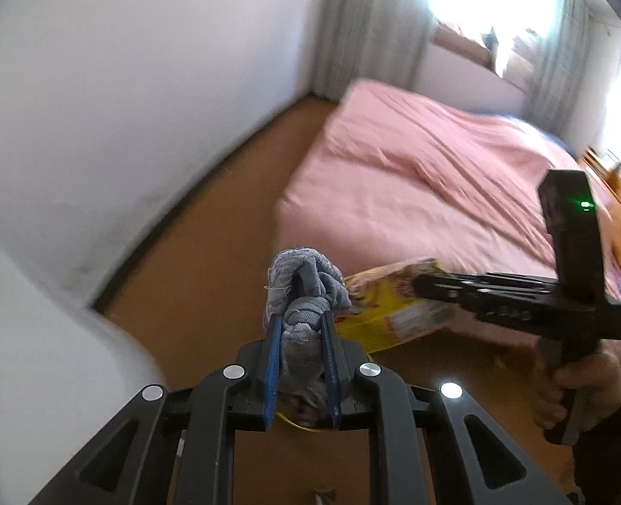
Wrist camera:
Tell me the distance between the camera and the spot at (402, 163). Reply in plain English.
Around 81.2 centimeters.
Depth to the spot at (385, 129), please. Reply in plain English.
105.2 centimeters or so.
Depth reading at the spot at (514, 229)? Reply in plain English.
74.5 centimeters, roughly.
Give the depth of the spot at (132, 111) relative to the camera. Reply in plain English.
About 60.0 centimeters from the camera.
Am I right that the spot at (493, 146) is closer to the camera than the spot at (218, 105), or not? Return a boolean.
false
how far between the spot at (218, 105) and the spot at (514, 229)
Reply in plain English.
136.7 centimeters or so.
